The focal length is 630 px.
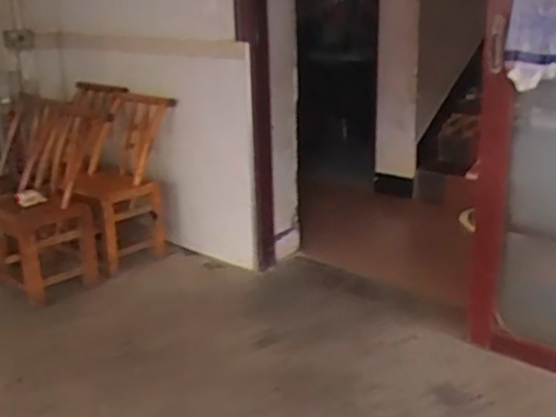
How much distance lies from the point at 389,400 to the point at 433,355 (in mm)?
295

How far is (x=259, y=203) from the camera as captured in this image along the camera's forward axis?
2.57 meters

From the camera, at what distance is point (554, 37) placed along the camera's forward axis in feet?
5.26

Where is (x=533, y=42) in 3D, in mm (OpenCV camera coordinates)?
(680, -443, 1628)

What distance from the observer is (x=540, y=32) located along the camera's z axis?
63.40 inches

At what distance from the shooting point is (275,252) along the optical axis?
8.847 feet

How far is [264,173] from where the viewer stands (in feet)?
8.41

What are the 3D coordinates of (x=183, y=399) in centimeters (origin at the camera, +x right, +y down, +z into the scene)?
(-27.3, 55.7, 188.0)

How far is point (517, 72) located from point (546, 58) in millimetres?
82

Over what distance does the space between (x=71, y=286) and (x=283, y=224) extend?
3.055ft

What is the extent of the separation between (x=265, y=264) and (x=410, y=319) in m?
0.70

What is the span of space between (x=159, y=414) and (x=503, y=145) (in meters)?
1.25

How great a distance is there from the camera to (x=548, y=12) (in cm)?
157.9

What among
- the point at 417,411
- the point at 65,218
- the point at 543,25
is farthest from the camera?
the point at 65,218

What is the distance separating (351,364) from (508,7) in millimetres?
1167

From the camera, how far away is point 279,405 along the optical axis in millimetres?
1847

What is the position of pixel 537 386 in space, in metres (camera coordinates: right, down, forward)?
(0.760, 0.523, 1.807)

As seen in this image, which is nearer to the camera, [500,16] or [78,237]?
[500,16]

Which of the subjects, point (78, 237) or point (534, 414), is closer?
point (534, 414)

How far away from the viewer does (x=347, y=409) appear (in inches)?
70.80

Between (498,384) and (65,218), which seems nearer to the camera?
(498,384)

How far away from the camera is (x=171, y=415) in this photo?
1.79 meters

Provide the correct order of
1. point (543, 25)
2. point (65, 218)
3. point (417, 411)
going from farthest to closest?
point (65, 218) > point (417, 411) > point (543, 25)
